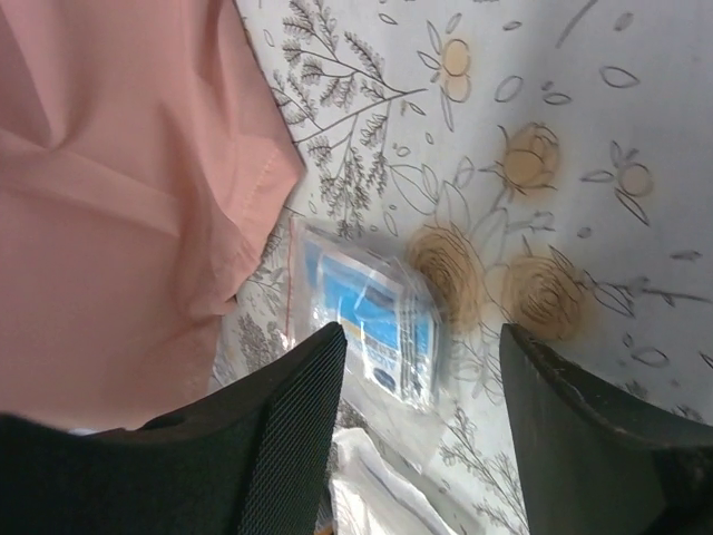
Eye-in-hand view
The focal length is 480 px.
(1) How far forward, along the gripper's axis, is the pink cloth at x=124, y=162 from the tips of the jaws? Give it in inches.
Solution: About 5.5 in.
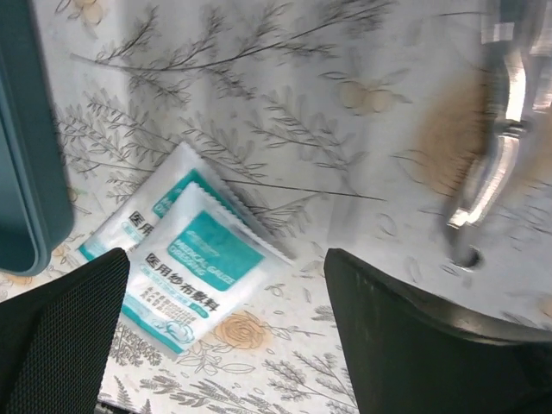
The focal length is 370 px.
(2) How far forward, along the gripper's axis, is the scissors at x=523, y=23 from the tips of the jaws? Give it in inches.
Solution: About 1.1 in.
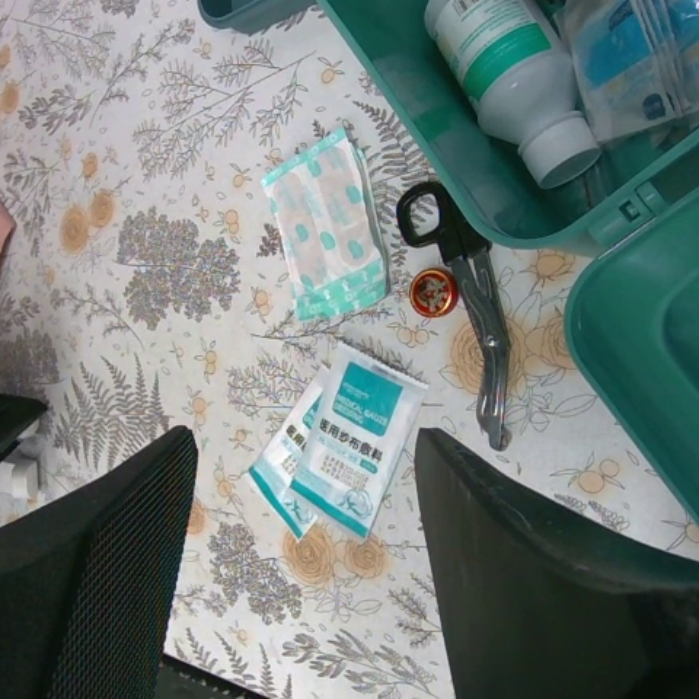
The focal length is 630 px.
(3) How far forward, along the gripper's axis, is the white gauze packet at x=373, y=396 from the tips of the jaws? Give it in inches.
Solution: About 5.1 in.
